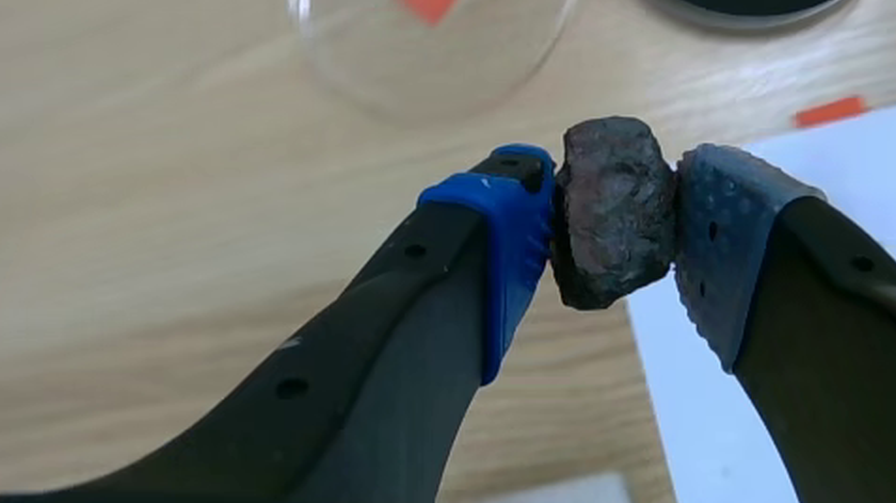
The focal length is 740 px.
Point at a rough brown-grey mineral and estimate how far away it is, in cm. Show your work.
Position in the image: (614, 194)
Endpoints: (613, 117), (613, 302)
Span in the image = 302 - 117 = 185 px
Actual span: about 3.3 cm
Distance = focal length * actual span / span in the image = 740 * 3.3 / 185 = 13.2 cm
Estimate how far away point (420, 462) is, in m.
0.098
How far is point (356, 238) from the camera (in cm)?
21.9
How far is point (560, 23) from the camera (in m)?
0.225
